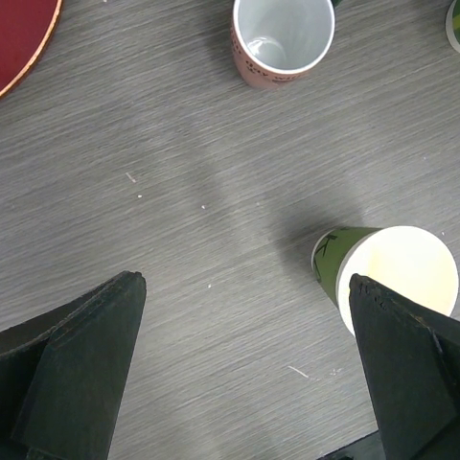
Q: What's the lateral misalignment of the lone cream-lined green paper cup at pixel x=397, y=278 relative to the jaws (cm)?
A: Right by 9.9 cm
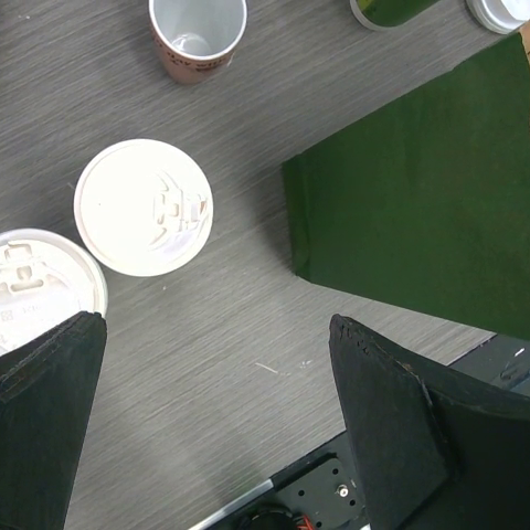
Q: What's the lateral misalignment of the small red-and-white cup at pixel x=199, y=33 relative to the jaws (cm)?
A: Left by 1.6 cm
